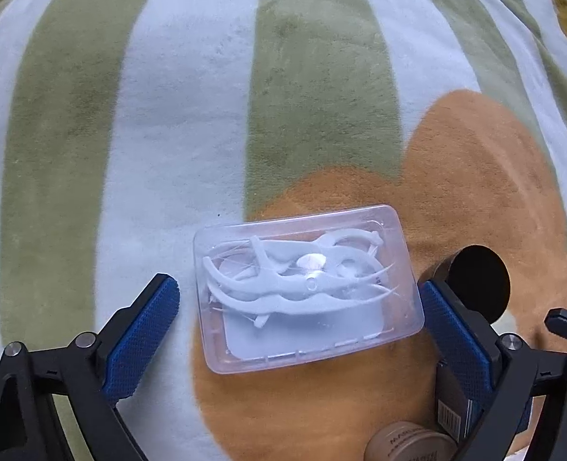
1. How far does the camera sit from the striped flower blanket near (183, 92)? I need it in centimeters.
Maybe 12.1 centimeters.
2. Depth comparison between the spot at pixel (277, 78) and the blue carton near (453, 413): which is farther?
the spot at pixel (277, 78)
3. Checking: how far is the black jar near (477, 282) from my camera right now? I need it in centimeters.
Roughly 10.0 centimeters from the viewpoint.
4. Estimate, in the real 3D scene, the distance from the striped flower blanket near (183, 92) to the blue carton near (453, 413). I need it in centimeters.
About 18.1 centimeters apart.
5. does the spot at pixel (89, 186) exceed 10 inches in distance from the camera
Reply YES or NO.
NO.
